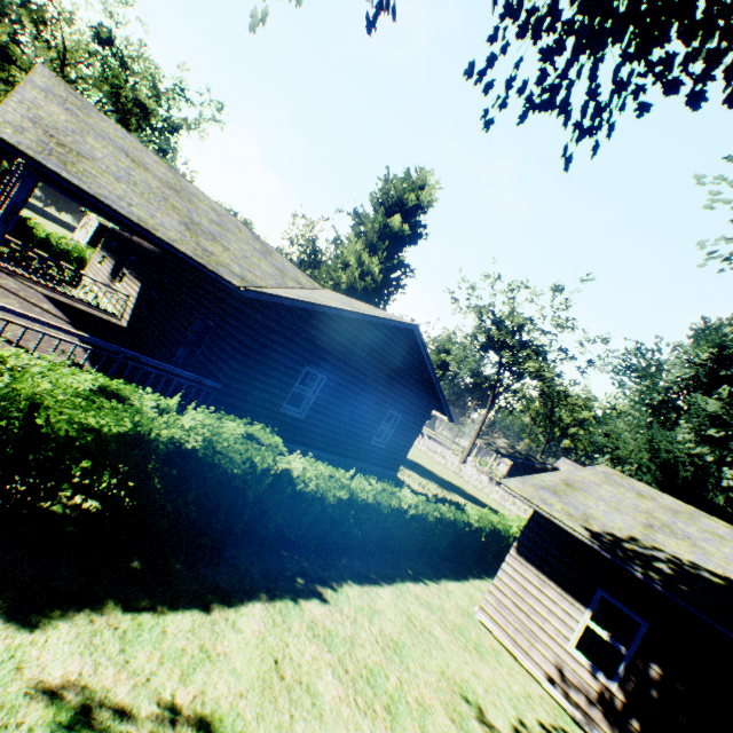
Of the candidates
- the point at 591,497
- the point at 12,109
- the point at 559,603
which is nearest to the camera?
the point at 12,109

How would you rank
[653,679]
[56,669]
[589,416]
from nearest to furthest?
[56,669] < [653,679] < [589,416]

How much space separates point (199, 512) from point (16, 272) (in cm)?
1377

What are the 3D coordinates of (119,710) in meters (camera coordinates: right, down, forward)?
(-2.49, 3.48, 3.70)

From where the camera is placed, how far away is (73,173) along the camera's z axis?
19.9 ft

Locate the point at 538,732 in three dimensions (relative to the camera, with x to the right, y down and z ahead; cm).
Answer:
(328, 696, 697)

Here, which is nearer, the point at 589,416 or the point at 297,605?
the point at 297,605

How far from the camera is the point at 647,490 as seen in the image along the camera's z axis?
12.4 meters

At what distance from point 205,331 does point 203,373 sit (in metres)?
9.53

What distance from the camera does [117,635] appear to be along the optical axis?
4387 millimetres

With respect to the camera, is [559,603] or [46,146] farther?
[559,603]

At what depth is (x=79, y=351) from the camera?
376 inches

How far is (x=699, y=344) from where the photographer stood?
19.0 m

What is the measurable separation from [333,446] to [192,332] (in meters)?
6.15

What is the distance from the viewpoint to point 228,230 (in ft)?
36.5

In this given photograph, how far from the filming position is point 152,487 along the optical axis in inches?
216

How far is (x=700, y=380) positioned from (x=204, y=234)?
25.8m

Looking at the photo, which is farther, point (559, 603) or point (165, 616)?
point (559, 603)

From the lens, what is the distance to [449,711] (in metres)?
6.20

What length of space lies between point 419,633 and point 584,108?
384 inches

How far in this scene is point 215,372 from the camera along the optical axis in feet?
32.8

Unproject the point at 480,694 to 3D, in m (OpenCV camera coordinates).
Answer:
(2.20, 6.34, 7.08)

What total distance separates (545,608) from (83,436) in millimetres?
10578
